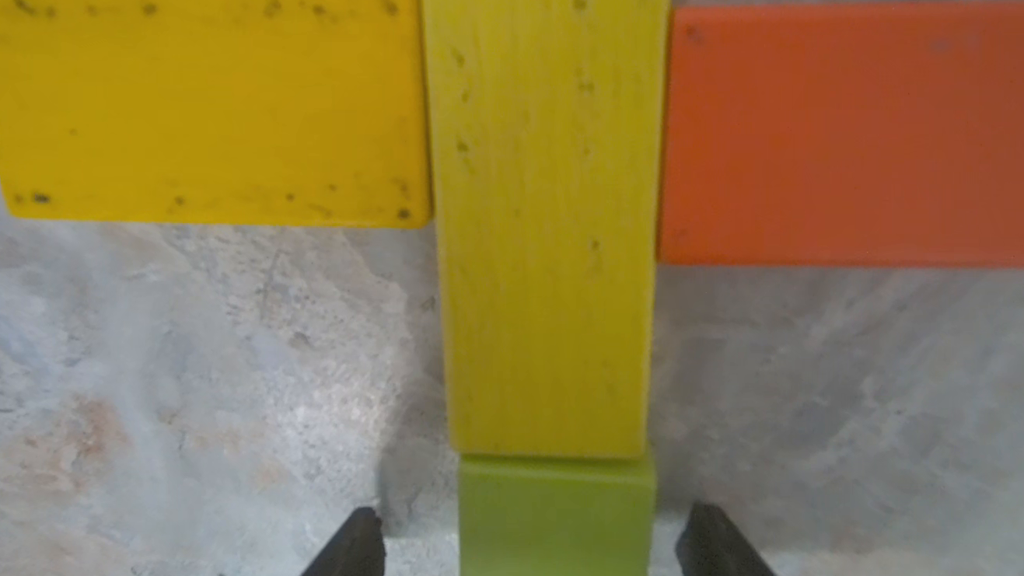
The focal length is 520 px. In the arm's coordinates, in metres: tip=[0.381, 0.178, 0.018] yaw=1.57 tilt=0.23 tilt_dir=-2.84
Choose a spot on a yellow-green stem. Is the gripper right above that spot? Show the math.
Yellow-green stem: pixel (557, 561)
Spot straight below the gripper: (536, 529)
Offset right in the picture: about 0.004 m
Offset up in the picture: about 0.008 m (as if seen from straight overhead; perspective puts the point's pixel below the landing spot)
Picture right, in the arm's axes = (cos(yaw), sin(yaw)) = (cos(1.57), sin(1.57)) = (0.001, 1.000)
Picture up, in the arm's axes = (-sin(yaw), cos(yaw)) = (-1.000, 0.001)
Move = offset right * picture right + offset up * picture up = 0.004 * (0.001, 1.000) + 0.008 * (-1.000, 0.001) = (-0.008, 0.004) m
New position = tip + move = (0.381, 0.178) + (-0.008, 0.004) = (0.373, 0.182) m
Distance to move = sqrt((-0.008)^2 + 0.004^2) = 0.009 m
Lined up (within 0.02 m)? 0.009 < 0.02, so yes
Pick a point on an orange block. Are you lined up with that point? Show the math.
Orange block: pixel (933, 131)
Spot straight below the gripper: (536, 529)
Offset right in the picture: about 0.048 m
Offset up in the picture: about 0.068 m
Picture right, in the arm's axes = (cos(yaw), sin(yaw)) = (cos(1.57), sin(1.57)) = (0.001, 1.000)
Picture up, in the arm's axes = (-sin(yaw), cos(yaw)) = (-1.000, 0.001)
Move = offset right * picture right + offset up * picture up = 0.048 * (0.001, 1.000) + 0.068 * (-1.000, 0.001) = (-0.068, 0.048) m
New position = tip + move = (0.381, 0.178) + (-0.068, 0.048) = (0.313, 0.226) m
Distance to move = sqrt((-0.068)^2 + 0.048^2) = 0.083 m
Lined up (within 0.02 m)? 0.083 >= 0.02, so no
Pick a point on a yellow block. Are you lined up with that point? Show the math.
Yellow block: pixel (197, 100)
Spot straight below the gripper: (536, 529)
Offset right in the picture: about -0.044 m
Offset up in the picture: about 0.071 m
Picture right, in the arm's axes = (cos(yaw), sin(yaw)) = (cos(1.57), sin(1.57)) = (0.001, 1.000)
Picture up, in the arm's axes = (-sin(yaw), cos(yaw)) = (-1.000, 0.001)
Move = offset right * picture right + offset up * picture up = -0.044 * (0.001, 1.000) + 0.071 * (-1.000, 0.001) = (-0.071, -0.044) m
New position = tip + move = (0.381, 0.178) + (-0.071, -0.044) = (0.310, 0.134) m
Distance to move = sqrt((-0.071)^2 + (-0.044)^2) = 0.084 m
Lined up (within 0.02 m)? 0.084 >= 0.02, so no
